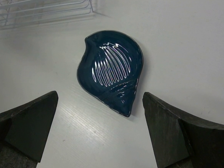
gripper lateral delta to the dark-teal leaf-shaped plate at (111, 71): Right by 0.019 metres
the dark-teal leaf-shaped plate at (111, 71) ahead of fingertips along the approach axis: 0.146 metres
